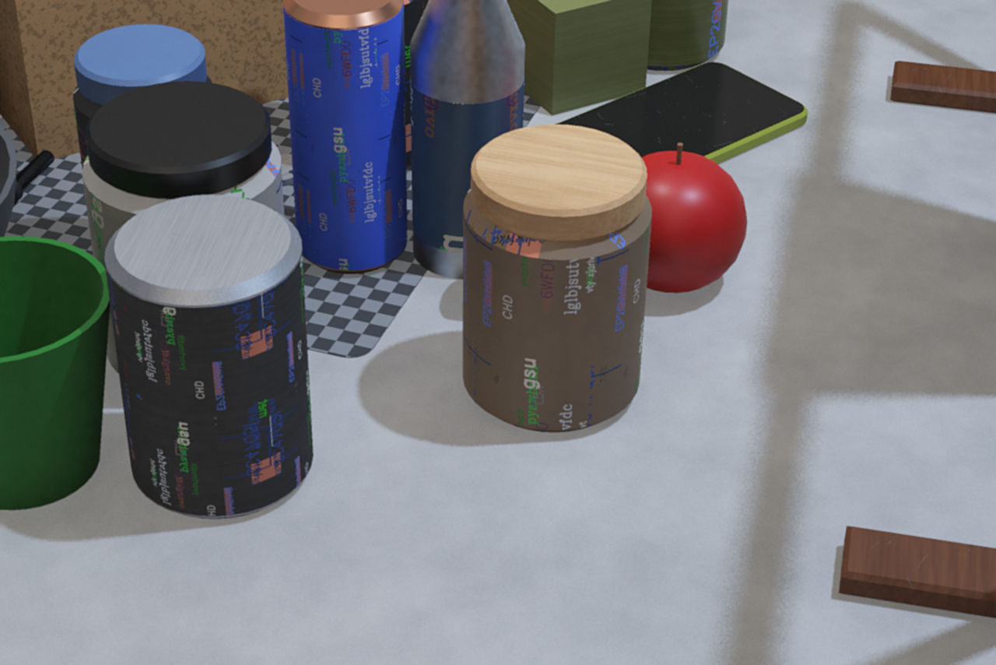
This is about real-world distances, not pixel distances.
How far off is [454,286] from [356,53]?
0.413ft

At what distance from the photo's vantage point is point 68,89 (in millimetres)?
955

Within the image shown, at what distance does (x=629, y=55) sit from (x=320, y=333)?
0.900 ft

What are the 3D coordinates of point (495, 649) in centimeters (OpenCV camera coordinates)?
(-0.1, 11.6, 69.1)

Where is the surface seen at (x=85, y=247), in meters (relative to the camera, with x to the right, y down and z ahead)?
(-0.198, -0.041, 0.905)

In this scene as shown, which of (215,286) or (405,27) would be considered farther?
(405,27)

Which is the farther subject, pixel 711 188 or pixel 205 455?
pixel 711 188

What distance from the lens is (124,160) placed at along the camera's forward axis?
0.75 meters

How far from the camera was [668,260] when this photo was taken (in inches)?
33.32

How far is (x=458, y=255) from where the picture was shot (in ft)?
2.88

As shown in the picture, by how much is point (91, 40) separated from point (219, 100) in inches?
3.48

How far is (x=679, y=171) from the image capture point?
85.0 centimetres

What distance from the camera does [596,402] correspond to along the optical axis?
2.571ft

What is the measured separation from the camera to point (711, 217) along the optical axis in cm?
84.3

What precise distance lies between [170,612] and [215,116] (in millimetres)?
206

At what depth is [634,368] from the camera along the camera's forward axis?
2.606 feet

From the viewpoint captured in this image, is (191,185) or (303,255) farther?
(303,255)
